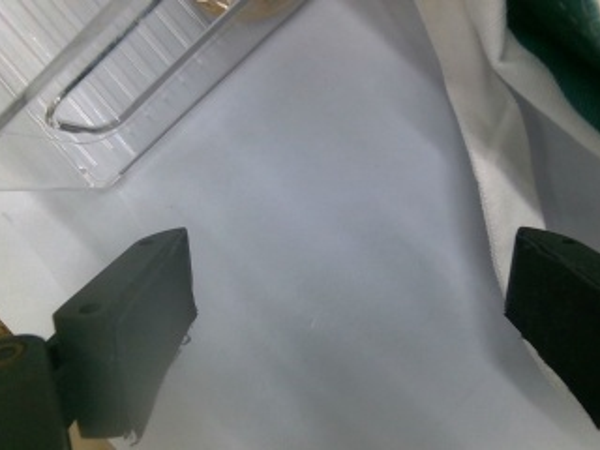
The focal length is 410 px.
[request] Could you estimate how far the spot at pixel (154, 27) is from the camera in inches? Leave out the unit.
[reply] 7
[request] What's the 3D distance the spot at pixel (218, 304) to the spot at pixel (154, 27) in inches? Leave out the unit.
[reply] 5
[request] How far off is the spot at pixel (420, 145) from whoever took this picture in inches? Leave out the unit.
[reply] 6
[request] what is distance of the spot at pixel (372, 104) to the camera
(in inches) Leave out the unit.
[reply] 6
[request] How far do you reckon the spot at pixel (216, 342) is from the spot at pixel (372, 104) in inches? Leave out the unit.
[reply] 5
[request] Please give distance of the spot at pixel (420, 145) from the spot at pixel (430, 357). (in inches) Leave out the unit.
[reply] 3
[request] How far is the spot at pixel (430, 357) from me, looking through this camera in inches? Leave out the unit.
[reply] 7
